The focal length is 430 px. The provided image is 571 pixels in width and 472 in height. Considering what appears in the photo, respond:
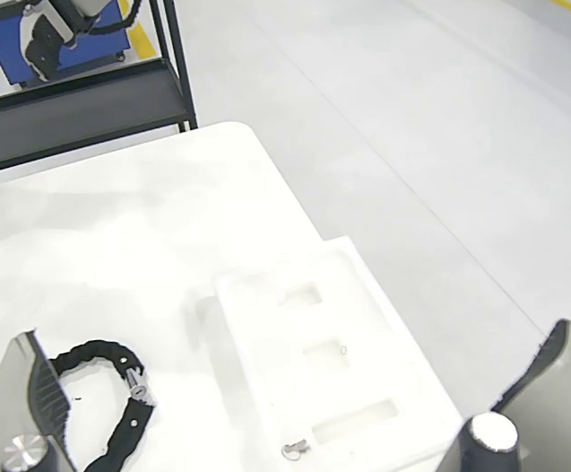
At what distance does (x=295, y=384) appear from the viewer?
1.541 ft

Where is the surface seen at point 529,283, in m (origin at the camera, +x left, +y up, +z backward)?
(-0.749, -0.142, -1.315)

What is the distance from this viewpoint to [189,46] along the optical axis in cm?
228.7

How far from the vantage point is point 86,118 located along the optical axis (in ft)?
3.772

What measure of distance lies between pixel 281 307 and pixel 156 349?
171 millimetres

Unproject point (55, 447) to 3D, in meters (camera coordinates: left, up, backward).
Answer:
(0.049, -0.044, -0.082)

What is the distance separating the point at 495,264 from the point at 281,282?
1.042m

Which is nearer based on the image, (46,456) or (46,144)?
(46,456)

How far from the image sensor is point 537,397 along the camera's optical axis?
0.258 feet

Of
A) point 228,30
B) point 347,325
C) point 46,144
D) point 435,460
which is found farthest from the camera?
point 228,30

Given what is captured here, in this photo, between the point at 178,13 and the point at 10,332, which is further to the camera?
the point at 178,13

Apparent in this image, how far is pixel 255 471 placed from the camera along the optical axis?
433mm

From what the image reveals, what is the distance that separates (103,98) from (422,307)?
1083mm

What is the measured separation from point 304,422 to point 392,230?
1.116 metres

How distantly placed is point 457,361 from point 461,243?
0.431 meters

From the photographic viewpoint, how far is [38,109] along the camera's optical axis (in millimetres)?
1168

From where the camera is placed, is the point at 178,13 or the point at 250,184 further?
the point at 178,13

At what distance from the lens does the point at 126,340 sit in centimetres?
54.9

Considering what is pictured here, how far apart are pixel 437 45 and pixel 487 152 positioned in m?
0.810

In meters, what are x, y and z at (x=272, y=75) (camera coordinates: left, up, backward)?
(0.069, 0.732, -2.115)

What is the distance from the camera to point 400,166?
1.688 m

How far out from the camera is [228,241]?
662 millimetres

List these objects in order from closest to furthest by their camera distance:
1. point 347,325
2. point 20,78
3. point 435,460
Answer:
point 435,460, point 347,325, point 20,78
